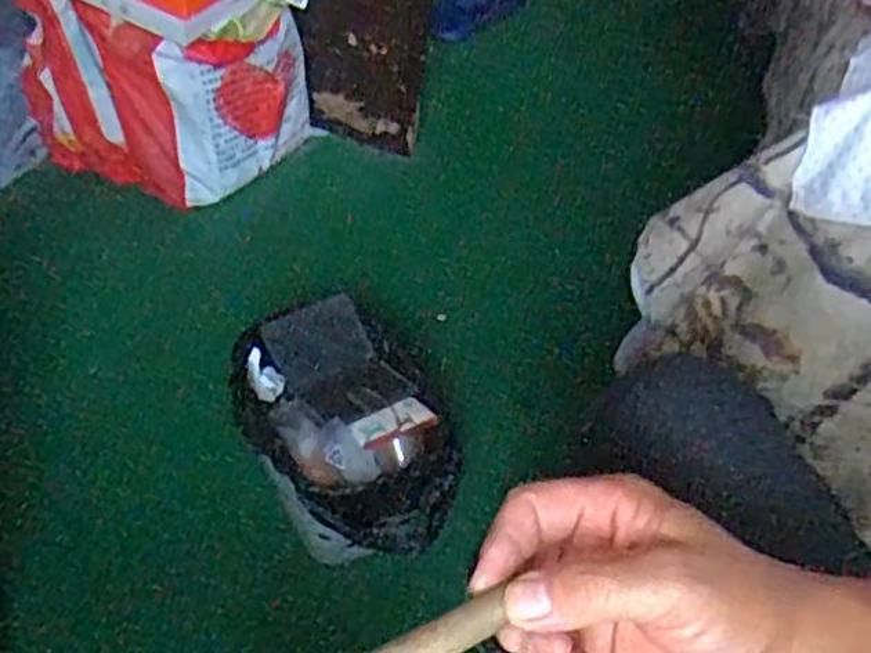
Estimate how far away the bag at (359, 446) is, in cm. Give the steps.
Edges: (284, 309), (418, 552)
True size: about 29.6 cm
Size in pixels = sqrt((418 - 284)^2 + (552 - 309)^2) = 277 px
Focal length: about 850 px
Depth = focal length * true size / size in pixels = 850 * 29.6 / 277 = 90.8 cm
